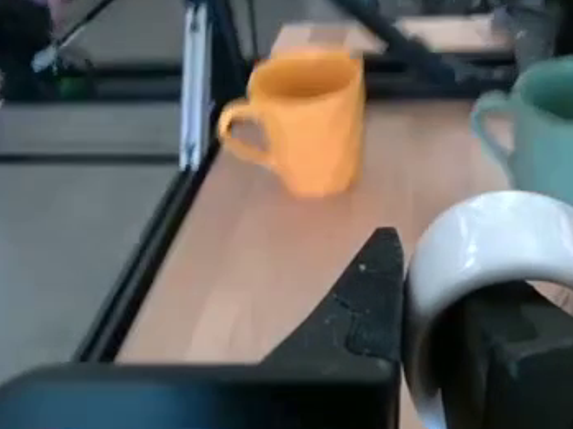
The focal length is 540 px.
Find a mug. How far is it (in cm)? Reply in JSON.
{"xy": [314, 114], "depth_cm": 38.7}
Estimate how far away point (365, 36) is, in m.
0.62
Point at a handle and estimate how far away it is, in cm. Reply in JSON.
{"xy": [238, 110], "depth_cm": 41.3}
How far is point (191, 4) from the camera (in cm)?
51.4
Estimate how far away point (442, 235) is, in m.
0.08
